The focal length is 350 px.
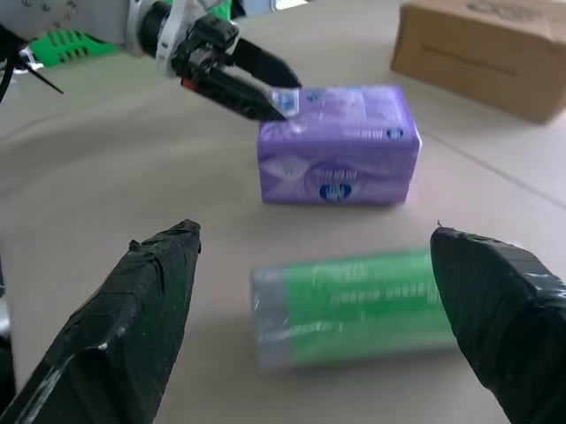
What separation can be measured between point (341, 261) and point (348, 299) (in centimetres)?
2.4

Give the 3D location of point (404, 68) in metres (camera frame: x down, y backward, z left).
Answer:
(-0.188, -0.454, -0.165)

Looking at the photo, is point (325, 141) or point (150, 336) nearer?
point (150, 336)

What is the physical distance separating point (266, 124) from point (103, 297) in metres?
0.220

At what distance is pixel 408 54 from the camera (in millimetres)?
439

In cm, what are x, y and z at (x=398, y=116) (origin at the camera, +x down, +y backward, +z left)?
(-7.2, -26.2, -9.0)

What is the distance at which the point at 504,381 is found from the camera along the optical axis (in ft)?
0.220

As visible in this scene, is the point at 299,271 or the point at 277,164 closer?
the point at 299,271

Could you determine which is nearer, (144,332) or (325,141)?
(144,332)

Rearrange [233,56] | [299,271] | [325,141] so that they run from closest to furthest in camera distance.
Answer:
[299,271] < [325,141] < [233,56]

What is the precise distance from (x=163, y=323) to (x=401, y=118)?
240 millimetres

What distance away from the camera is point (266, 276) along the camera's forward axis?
181 millimetres

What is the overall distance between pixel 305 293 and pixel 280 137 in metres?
0.125

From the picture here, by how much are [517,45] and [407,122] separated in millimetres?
200

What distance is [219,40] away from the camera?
28.2cm

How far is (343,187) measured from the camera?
0.273 m

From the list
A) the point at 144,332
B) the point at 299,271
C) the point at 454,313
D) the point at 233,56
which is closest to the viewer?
the point at 144,332

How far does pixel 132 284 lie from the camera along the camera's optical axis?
0.064 meters

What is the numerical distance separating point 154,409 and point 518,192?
13.10 inches

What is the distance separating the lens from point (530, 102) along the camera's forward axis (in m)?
0.363

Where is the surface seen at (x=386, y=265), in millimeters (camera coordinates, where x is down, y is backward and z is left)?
(27, -178, -55)

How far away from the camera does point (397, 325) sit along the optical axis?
0.536 ft

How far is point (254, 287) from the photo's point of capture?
17.8 cm
